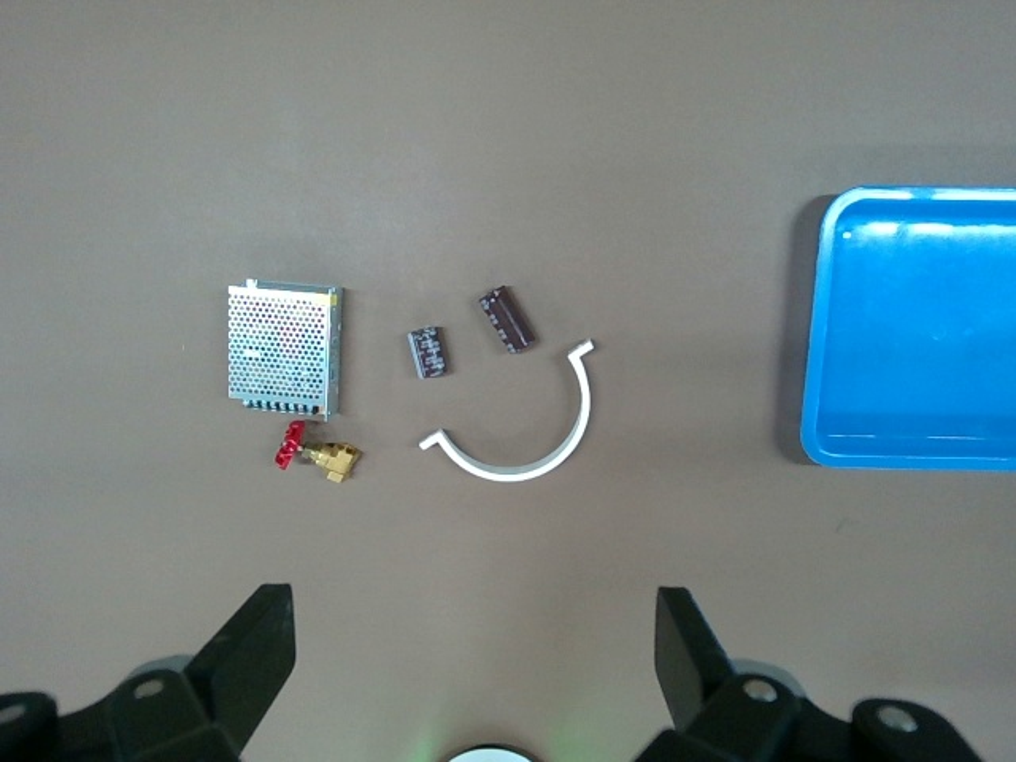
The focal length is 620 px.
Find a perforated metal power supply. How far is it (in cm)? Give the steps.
Location: (283, 324)
Edge pixels: (281, 411), (286, 283)
Size in pixels = sqrt((286 - 281)**2 + (411 - 283)**2) = 128 px
Real size ~ 12.5 cm
Depth = focal length * real size / size in pixels = 620 * 12.5 / 128 = 60.5 cm
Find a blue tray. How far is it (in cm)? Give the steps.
Location: (912, 356)
Edge pixels: (908, 188), (908, 467)
Size in pixels = 467 - 188 = 279 px
Real size ~ 26.3 cm
Depth = focal length * real size / size in pixels = 620 * 26.3 / 279 = 58.4 cm
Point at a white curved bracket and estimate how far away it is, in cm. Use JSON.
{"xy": [527, 472], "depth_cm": 62.0}
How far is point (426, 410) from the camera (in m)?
0.633
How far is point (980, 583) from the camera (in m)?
0.647
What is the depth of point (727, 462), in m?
0.632
